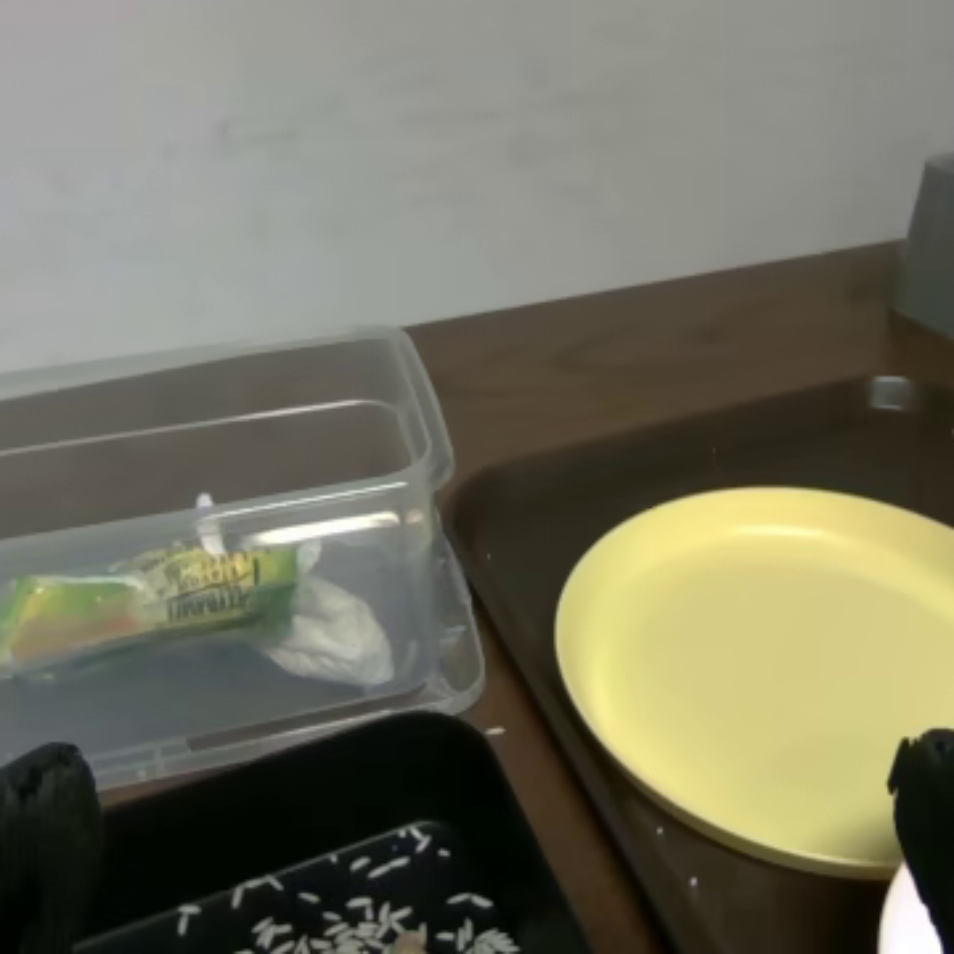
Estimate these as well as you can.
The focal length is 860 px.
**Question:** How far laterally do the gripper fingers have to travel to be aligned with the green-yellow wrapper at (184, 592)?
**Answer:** 11.5 cm to the left.

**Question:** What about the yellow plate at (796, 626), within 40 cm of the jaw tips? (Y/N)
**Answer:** Y.

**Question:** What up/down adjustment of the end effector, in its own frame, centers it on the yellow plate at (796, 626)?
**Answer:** 12.8 cm down.

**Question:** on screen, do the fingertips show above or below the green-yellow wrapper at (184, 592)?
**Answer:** Below.

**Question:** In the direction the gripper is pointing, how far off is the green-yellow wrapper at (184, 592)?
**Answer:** 20.2 cm.

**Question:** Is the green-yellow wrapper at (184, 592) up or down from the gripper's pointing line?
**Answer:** Down.

